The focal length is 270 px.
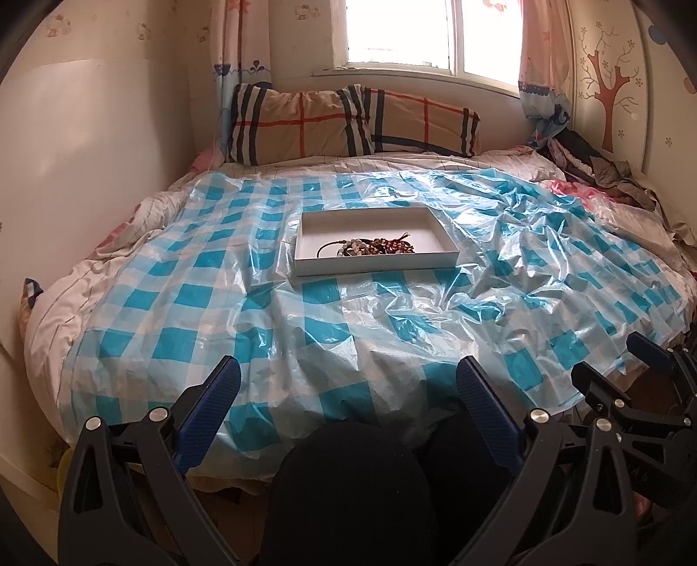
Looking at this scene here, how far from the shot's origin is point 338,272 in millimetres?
454

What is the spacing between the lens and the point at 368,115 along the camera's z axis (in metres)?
1.041

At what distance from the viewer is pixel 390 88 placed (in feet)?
3.444

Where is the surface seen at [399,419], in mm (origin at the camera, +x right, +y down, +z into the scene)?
(52, 134, 237)

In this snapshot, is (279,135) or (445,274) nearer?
(445,274)

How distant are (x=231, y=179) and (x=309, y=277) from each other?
63.3cm

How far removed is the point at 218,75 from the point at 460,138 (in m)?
1.153

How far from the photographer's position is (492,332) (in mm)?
305

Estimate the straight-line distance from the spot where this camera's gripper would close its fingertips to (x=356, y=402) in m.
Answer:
0.141

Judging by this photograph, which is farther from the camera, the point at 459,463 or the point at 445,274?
the point at 445,274

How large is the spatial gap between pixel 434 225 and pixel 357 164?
0.558 meters

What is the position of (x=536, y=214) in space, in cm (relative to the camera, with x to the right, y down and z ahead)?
(52.8, -19.3, 59.4)

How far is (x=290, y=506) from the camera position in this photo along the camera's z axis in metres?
0.140

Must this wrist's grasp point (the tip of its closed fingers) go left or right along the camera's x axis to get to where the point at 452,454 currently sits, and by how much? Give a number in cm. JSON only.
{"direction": "right", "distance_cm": 10.1}

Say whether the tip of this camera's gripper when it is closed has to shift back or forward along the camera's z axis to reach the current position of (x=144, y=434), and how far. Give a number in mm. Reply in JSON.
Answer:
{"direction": "back", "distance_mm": 77}

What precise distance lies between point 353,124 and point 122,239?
98.1 centimetres

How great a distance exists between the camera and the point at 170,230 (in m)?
0.606

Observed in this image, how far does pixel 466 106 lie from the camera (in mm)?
1085

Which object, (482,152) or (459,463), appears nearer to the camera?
(459,463)

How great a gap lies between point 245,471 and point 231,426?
63mm

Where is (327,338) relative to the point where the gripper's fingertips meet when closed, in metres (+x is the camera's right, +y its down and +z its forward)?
(-0.021, 0.027, 0.169)

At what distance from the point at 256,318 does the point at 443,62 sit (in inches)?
65.83

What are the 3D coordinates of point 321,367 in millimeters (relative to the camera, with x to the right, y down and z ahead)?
(-26, 86, 270)

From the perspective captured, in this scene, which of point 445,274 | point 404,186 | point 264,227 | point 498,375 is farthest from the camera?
point 404,186

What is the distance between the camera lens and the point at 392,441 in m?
0.192

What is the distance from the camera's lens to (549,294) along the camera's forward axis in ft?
1.190

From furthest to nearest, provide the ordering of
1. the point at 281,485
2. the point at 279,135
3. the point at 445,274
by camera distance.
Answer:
the point at 279,135, the point at 445,274, the point at 281,485
